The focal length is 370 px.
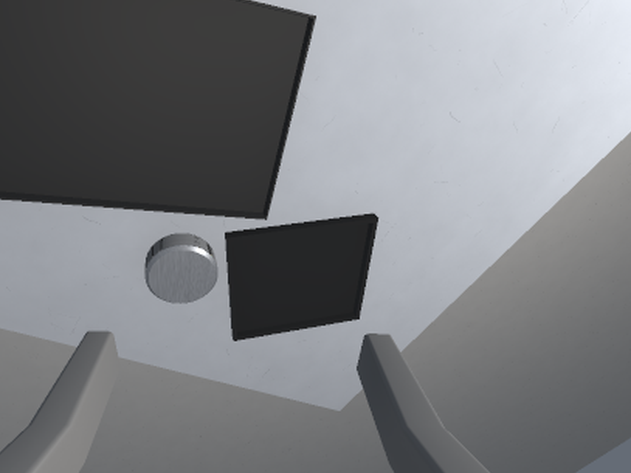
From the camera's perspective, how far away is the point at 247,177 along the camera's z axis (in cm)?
41.5

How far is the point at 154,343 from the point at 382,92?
1.410 ft

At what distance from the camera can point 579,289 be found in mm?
2061

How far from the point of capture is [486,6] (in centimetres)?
42.5

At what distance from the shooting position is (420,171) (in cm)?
50.4

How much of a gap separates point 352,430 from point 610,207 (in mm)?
1578

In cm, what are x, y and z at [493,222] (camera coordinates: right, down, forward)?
(24.5, -1.8, 60.0)

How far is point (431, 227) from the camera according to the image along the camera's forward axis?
0.56 metres

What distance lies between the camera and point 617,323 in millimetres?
2378

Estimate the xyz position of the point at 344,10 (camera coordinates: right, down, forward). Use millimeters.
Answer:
(22, -212, 372)

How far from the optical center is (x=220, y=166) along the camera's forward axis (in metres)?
0.40

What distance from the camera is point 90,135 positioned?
1.085 feet
